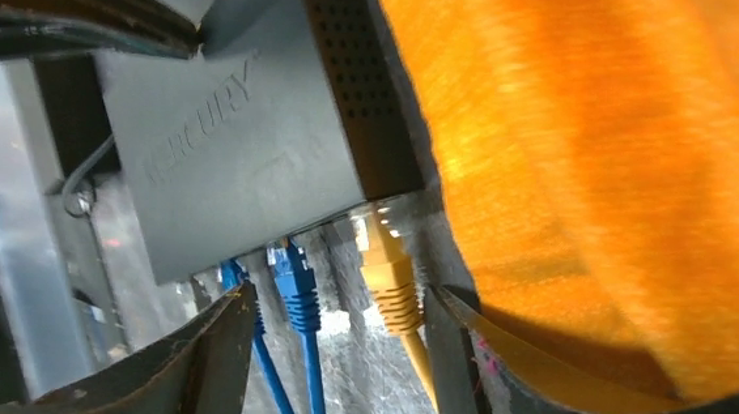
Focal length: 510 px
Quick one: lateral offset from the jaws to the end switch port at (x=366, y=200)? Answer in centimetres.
0.8cm to the right
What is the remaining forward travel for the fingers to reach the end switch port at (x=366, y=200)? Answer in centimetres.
Around 1.2cm
